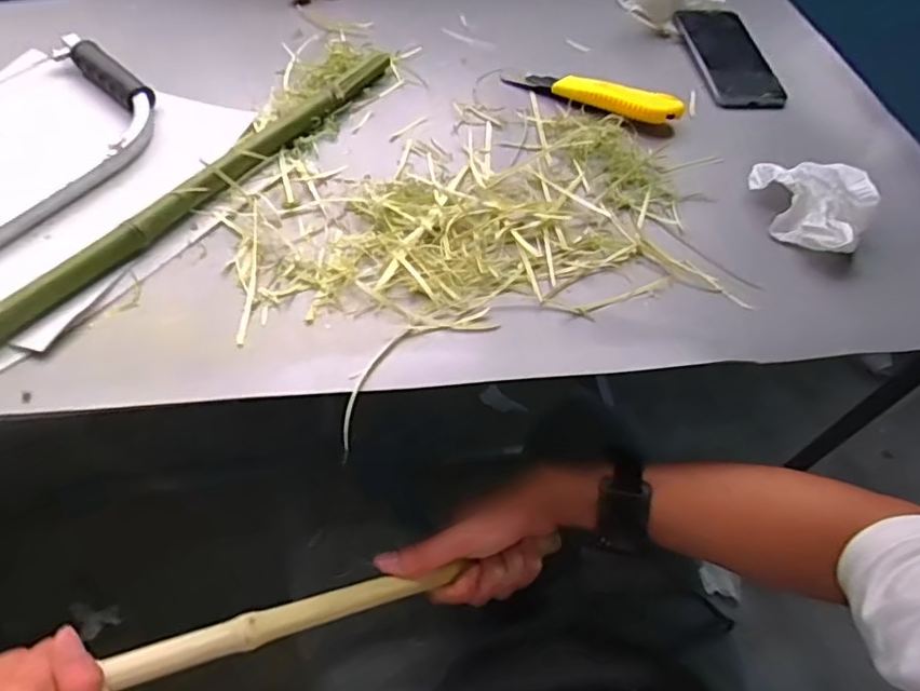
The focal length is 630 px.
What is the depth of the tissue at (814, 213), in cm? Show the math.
Edges: (749, 189), (877, 189)
Physical span across the line of sight ≈ 10.6 cm
Span in pixels = 877 - 749 = 128 px
Distance = focal length · physical span / span in pixels = 630 · 10.6 / 128 = 52.2 cm
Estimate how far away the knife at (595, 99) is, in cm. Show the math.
Edges: (502, 78), (681, 116)
Physical span across the line of sight ≈ 17.5 cm
Span in pixels = √((681 - 502)² + (116 - 78)²) = 183 px
Distance = focal length · physical span / span in pixels = 630 · 17.5 / 183 = 60.2 cm
